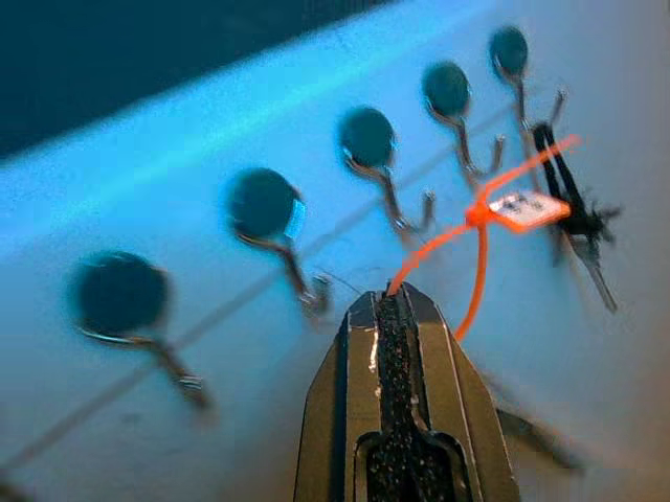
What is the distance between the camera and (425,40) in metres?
0.15

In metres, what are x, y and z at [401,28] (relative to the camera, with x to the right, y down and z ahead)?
(0.022, -0.075, 0.144)

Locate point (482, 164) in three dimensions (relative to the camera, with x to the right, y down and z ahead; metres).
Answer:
(0.055, -0.033, 0.163)

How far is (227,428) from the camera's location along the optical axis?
12.0 centimetres

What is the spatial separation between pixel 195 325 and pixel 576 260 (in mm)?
180

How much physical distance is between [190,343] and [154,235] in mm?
31

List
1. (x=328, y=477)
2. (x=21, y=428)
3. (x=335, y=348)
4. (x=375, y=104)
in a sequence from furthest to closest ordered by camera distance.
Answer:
1. (x=375, y=104)
2. (x=21, y=428)
3. (x=335, y=348)
4. (x=328, y=477)

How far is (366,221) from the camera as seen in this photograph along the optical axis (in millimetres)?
138

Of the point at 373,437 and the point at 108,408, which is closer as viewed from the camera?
the point at 373,437

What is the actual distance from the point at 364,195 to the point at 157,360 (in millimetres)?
78

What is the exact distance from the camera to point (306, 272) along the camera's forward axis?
0.13 meters

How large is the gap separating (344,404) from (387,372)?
1.1 centimetres

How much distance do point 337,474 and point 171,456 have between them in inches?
2.91

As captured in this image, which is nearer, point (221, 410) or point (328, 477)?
point (328, 477)

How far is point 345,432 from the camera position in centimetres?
6.6

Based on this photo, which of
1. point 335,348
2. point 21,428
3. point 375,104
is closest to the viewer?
point 335,348

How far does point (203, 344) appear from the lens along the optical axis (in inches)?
4.63

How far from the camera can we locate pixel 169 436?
114mm

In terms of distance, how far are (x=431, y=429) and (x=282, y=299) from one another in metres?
0.07

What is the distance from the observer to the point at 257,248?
0.404 feet

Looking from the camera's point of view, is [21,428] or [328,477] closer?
[328,477]

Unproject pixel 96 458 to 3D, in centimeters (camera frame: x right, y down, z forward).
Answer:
(-6.2, 5.4, 10.8)

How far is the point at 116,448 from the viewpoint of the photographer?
0.361 ft
